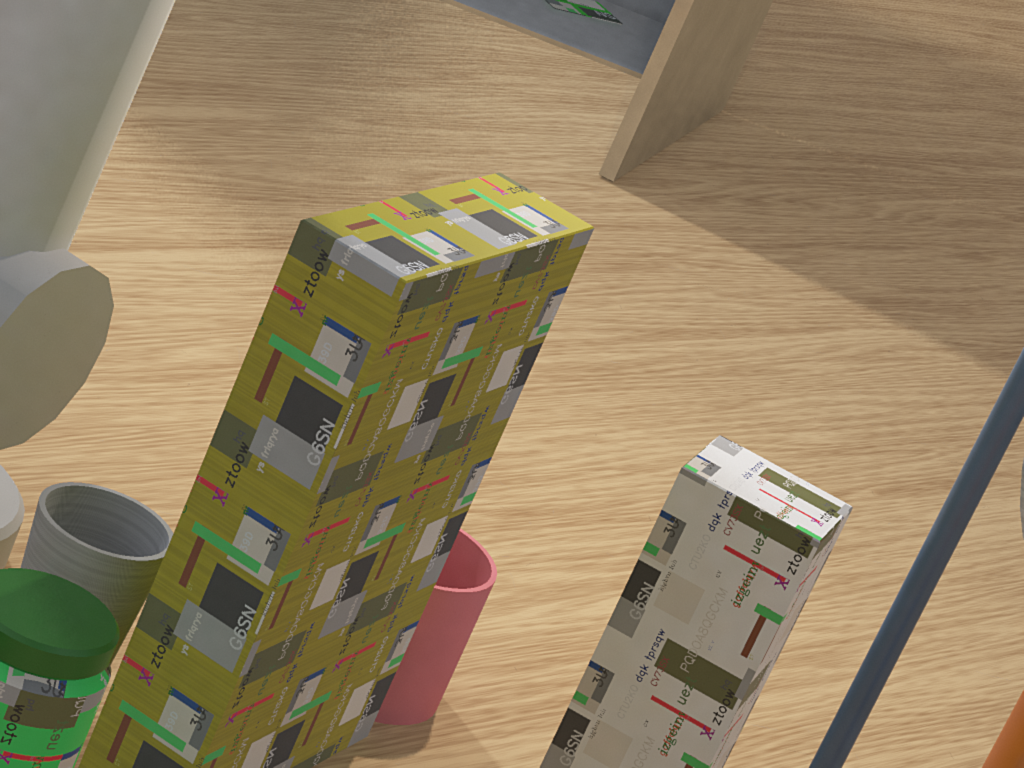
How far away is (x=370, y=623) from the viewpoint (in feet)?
4.779

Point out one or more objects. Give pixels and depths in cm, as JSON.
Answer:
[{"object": "box", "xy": [339, 477], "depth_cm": 132.2}]

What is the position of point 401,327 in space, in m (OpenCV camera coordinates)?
(-0.047, -0.024, 1.293)

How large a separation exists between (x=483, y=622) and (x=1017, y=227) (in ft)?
4.460

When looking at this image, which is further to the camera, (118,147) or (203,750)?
(118,147)

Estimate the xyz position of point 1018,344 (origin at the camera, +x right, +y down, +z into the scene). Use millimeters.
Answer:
(434, -34, 2598)

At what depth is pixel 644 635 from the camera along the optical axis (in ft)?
4.976

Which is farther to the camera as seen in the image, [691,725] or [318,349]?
[691,725]

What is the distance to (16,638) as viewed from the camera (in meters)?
1.197

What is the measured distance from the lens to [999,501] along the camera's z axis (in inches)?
87.75

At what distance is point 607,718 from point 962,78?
79.24 inches

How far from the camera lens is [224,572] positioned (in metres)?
1.338

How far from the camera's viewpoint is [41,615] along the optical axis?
121.8cm

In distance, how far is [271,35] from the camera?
8.330ft

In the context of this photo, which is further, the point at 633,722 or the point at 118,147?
the point at 118,147

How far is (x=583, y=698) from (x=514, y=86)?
1.228m

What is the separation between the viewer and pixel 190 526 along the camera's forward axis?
1342mm

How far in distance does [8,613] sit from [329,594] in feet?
0.702
